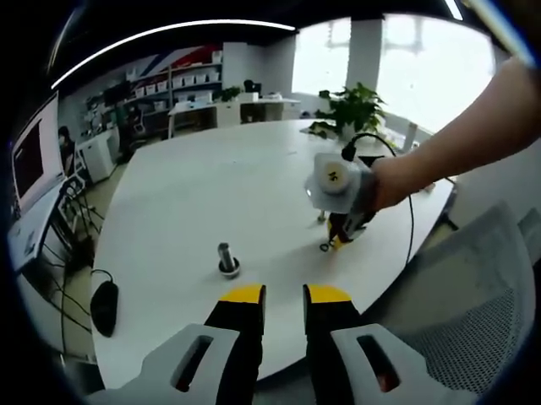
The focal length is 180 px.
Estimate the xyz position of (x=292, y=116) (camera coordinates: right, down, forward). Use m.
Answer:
(0.207, -1.711, 3.117)

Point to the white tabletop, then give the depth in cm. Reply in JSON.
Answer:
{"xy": [168, 202], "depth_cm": 41.5}

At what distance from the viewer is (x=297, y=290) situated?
26.4 centimetres

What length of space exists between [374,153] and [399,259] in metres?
0.662

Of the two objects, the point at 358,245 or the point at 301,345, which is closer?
the point at 301,345

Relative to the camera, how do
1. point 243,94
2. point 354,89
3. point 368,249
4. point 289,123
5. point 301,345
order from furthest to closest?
point 243,94, point 289,123, point 354,89, point 368,249, point 301,345

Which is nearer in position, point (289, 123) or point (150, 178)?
point (150, 178)

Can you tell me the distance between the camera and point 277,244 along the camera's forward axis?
33.9cm

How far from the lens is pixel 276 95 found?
300.3 centimetres

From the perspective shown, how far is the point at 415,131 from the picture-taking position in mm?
850

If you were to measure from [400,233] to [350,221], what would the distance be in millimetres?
223

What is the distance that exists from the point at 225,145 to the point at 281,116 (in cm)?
266.6

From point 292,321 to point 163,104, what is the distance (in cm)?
542.2

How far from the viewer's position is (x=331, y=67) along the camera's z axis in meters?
2.583

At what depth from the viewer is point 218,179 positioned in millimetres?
516

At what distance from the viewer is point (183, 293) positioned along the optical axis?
0.779 ft

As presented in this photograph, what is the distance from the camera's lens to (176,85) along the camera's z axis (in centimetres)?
335.9

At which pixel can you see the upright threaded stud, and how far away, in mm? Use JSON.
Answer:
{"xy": [225, 258], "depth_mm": 250}

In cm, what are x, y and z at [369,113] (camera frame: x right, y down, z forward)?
(47.7, -50.6, 79.4)
